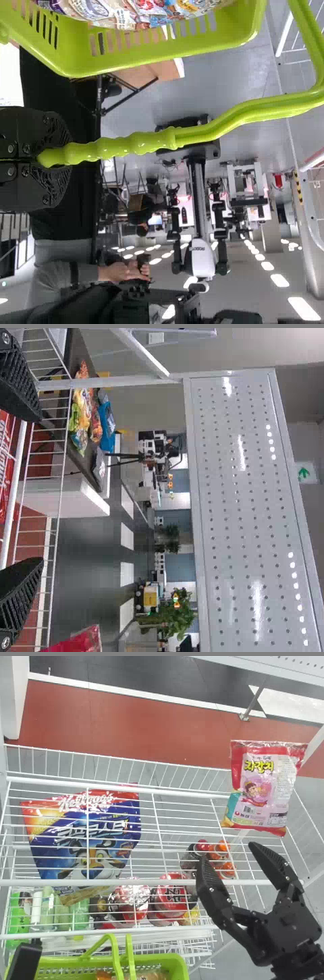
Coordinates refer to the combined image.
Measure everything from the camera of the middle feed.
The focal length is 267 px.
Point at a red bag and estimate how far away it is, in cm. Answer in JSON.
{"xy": [80, 641], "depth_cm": 40.0}
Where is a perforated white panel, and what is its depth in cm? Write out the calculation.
Location: (246, 503)
Edges: (191, 516), (304, 509)
Apparent size = sqrt((304 - 191)^2 + (516 - 509)^2) = 113 px
Real size: about 19.0 cm
Depth = focal length * real size / apparent size = 267 * 19.0 / 113 = 44.9 cm
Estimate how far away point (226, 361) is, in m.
1.917
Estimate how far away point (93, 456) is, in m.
1.647
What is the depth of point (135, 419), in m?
2.486
